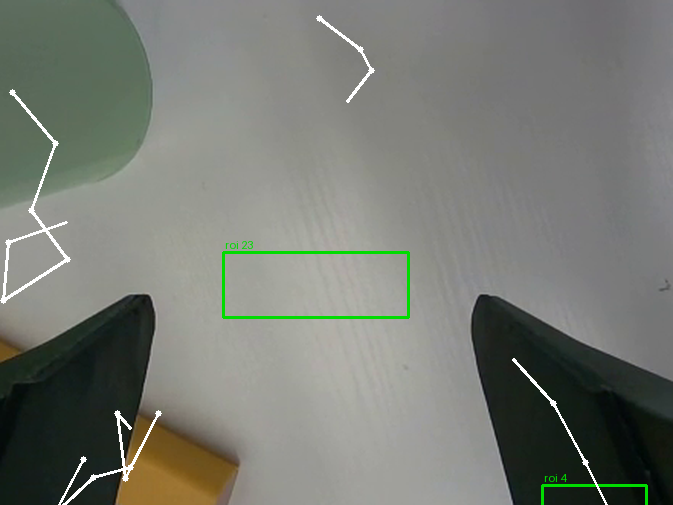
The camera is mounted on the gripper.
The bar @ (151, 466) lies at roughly 32.9 centimeters from the camera.
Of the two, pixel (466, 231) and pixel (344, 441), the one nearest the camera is pixel (466, 231).
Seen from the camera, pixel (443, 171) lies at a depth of 25.8 centimeters.
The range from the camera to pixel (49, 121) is 23.0 centimeters.
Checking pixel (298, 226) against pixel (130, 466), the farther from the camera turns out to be pixel (130, 466).
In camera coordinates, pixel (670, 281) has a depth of 24.5 centimeters.
